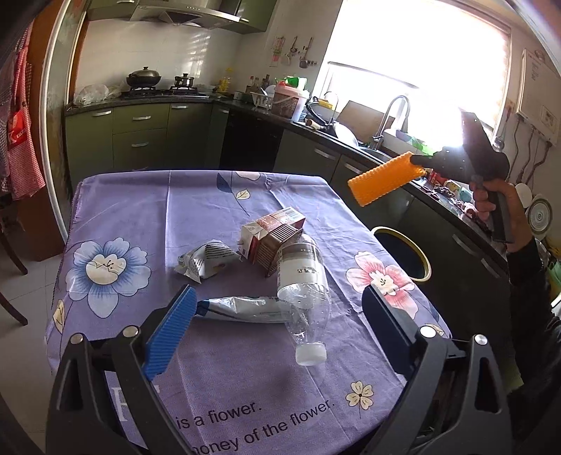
<question>Quick sanity check: the surface at (217, 209) more than 900 millimeters out from the camera?
a. Yes
b. No</question>
<answer>b.</answer>
<question>What's the depth to the surface at (336, 278)?
a. 337 millimeters
b. 1313 millimeters
c. 665 millimeters</question>
<answer>a.</answer>
<question>Which has the larger depth value, the surface at (330, 236) or the surface at (282, 338)?
a. the surface at (330, 236)
b. the surface at (282, 338)</question>
<answer>a.</answer>
<question>Could you estimate how far the surface at (416, 100) is from the camera?
a. 532 millimeters
b. 1075 millimeters</question>
<answer>b.</answer>
<question>Has the surface at (317, 145) got more than 1500 millimeters of space between it and the camera?
a. No
b. Yes</question>
<answer>a.</answer>
<question>Tell me the distance between the camera and the surface at (395, 334).
a. 160 millimeters
b. 73 millimeters</question>
<answer>b.</answer>
